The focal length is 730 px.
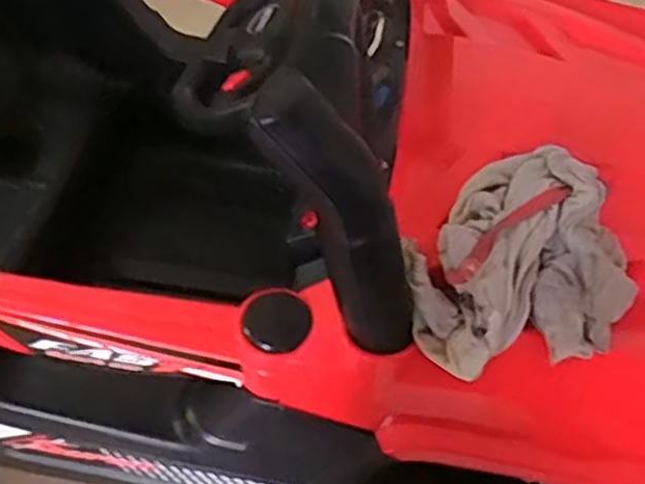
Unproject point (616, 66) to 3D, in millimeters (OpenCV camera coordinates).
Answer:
(241, -144, 604)

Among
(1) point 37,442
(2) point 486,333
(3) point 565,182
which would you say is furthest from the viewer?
(1) point 37,442

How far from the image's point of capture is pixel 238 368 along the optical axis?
452mm

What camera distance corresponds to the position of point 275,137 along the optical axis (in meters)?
0.324

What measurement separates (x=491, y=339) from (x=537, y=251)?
0.221ft

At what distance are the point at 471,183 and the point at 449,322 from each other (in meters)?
0.098

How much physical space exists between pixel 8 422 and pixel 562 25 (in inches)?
21.41

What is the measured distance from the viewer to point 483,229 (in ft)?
1.417

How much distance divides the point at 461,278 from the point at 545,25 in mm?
305

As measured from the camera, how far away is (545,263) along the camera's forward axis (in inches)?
16.91

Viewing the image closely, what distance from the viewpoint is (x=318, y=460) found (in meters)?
0.544

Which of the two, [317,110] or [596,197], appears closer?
[317,110]

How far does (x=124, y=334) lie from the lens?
0.451 m

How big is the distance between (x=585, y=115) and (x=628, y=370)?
214 millimetres

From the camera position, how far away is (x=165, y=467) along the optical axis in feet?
1.828

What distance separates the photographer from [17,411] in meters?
0.537

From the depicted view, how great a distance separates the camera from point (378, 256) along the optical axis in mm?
374

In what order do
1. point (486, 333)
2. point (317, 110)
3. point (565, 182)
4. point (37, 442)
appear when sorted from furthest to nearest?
point (37, 442), point (565, 182), point (486, 333), point (317, 110)

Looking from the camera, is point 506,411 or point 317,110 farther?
point 506,411

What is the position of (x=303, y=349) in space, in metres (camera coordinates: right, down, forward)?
(-0.011, 0.064, 0.438)

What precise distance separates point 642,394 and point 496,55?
28.5 centimetres

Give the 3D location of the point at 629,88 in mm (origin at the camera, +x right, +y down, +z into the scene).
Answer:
(247, -123, 591)

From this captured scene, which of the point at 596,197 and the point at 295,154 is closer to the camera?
the point at 295,154
